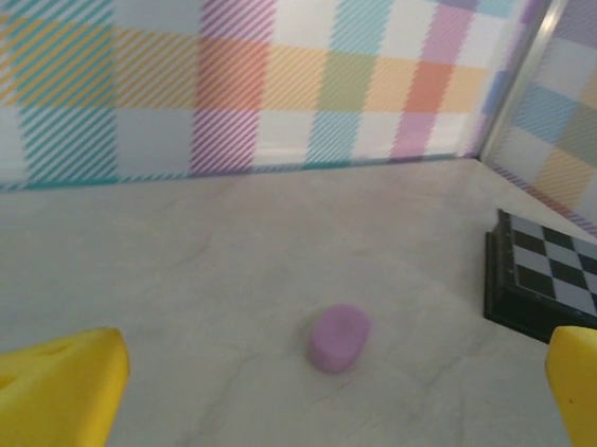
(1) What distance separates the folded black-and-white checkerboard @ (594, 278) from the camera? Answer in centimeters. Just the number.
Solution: 46.2
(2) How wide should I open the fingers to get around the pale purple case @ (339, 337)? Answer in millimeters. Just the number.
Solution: 44
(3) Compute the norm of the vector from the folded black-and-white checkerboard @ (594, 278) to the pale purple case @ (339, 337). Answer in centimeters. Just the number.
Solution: 31.8
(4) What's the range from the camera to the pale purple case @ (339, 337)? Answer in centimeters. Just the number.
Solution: 32.6
